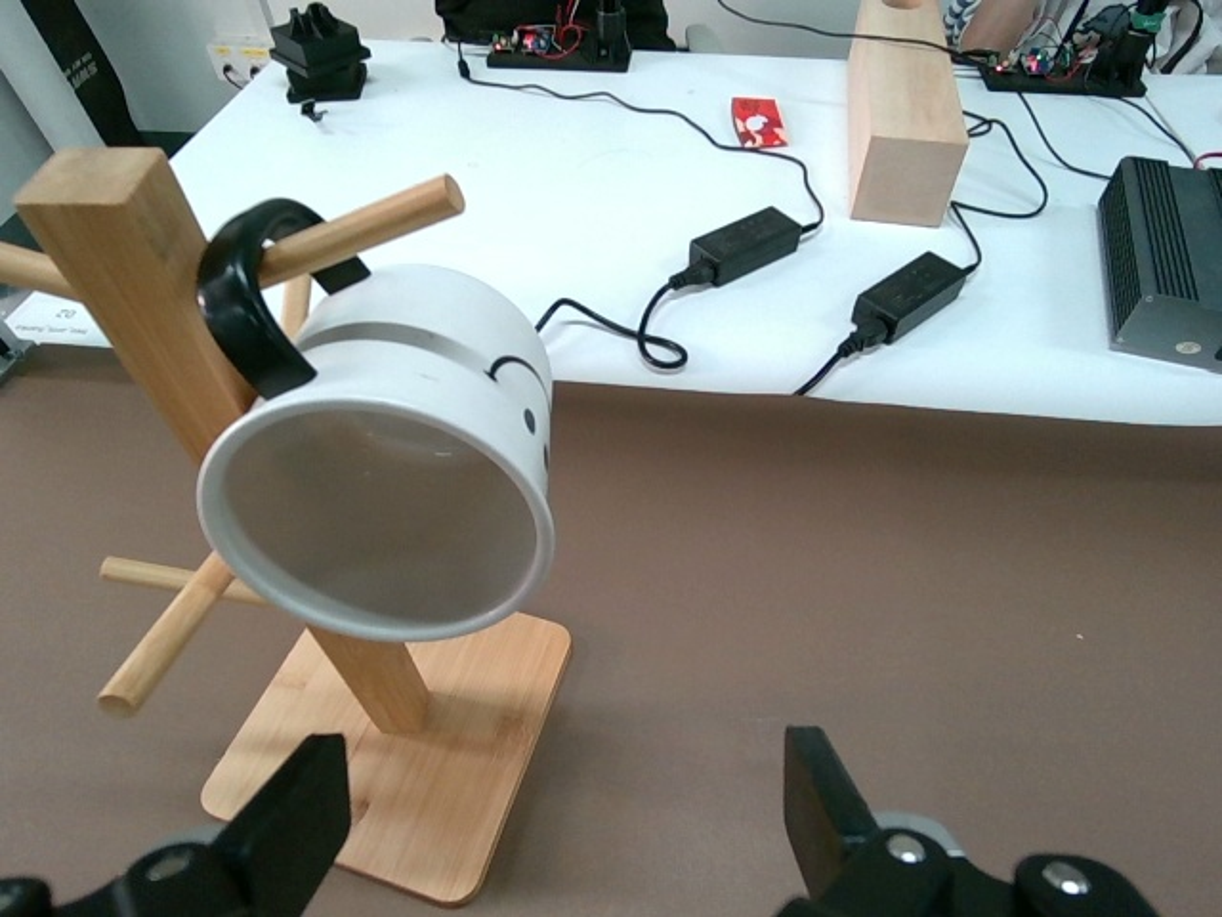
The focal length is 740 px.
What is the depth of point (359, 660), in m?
0.344
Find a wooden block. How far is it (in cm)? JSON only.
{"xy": [905, 113], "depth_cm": 74.0}
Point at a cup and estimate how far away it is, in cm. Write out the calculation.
Location: (371, 497)
Edges: (370, 276), (378, 639)
Apparent size = √((378 - 370)² + (639 - 276)²) = 363 px
True size ≈ 11.2 cm
Depth = focal length × true size / apparent size = 740 × 11.2 / 363 = 22.8 cm
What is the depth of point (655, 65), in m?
1.014
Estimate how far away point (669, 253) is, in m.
0.737
